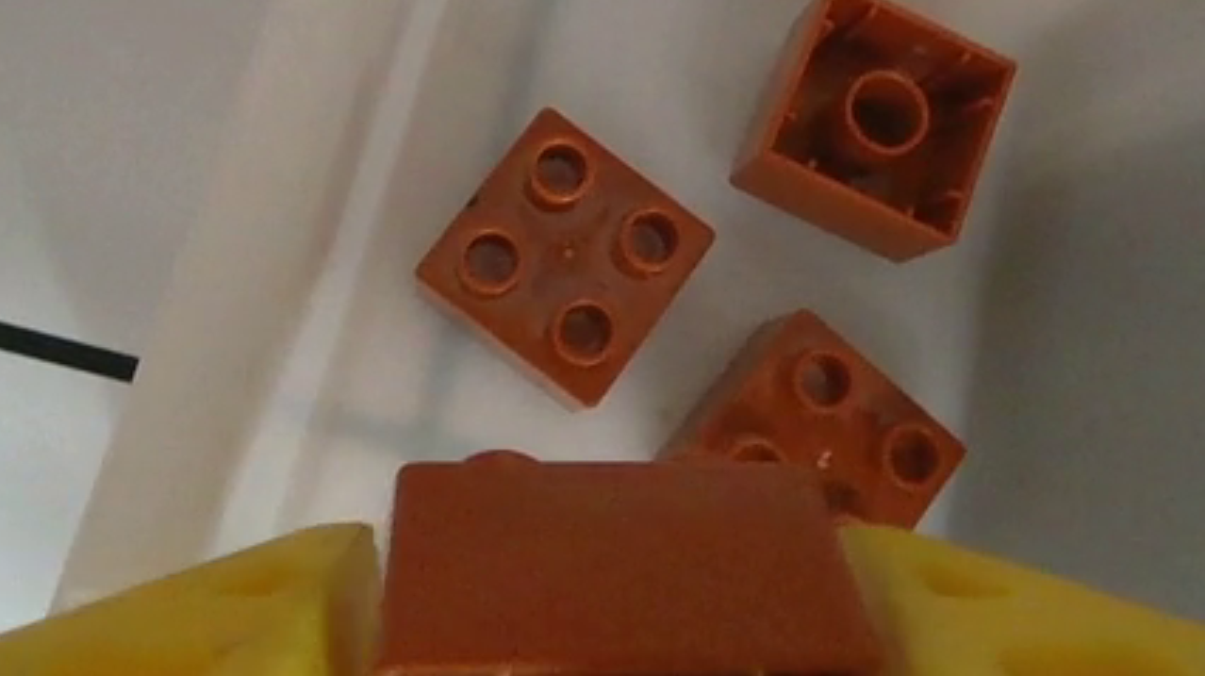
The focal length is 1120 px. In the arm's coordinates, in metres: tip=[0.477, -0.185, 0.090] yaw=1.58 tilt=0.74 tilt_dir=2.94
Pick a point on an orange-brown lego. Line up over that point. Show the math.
Orange-brown lego: pixel (623, 564)
Going straight down, the gripper lands at: (599, 580)
Gap right in the picture ≈ -0.002 m
Gap up in the picture ≈ 0.002 m
Picture right, in the arm's axes = (cos(yaw), sin(yaw)) = (cos(1.58), sin(1.58)) = (-0.009, 1.000)
Picture up, in the arm's axes = (-sin(yaw), cos(yaw)) = (-1.000, -0.009)
Move = gap right × picture right + gap up × picture up = -0.002 × (-0.009, 1.000) + 0.002 × (-1.000, -0.009) = (-0.002, -0.002) m
Goal = tip + move = (0.477, -0.185) + (-0.002, -0.002) = (0.475, -0.187) m
Length of the move = √((-0.002)² + (-0.002)²) = 0.003 m
Lined up to begin with (within 0.02 m)? 0.003 < 0.02, so yes
